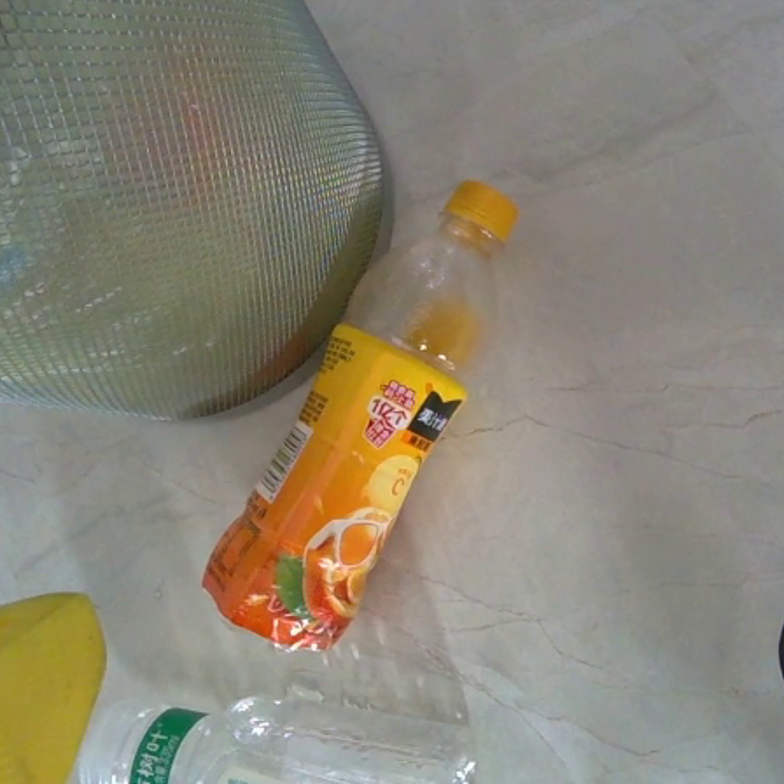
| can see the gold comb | N |
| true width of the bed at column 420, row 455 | Bed not found |
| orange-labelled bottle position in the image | column 349, row 496 |
